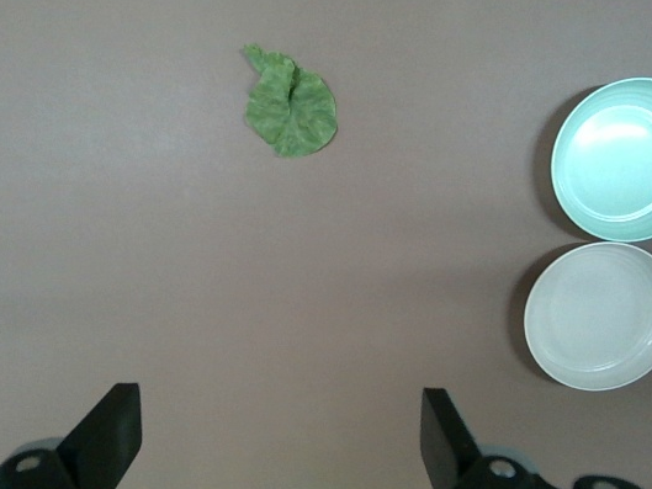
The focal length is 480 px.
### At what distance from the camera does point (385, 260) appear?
62.7 cm or so.

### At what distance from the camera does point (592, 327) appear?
63.9 cm or so.

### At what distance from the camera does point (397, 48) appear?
58.1 cm or so.

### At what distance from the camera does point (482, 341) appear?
64.8 cm or so.

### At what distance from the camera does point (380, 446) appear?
67.2 cm or so.

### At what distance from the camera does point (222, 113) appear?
59.0 cm or so.

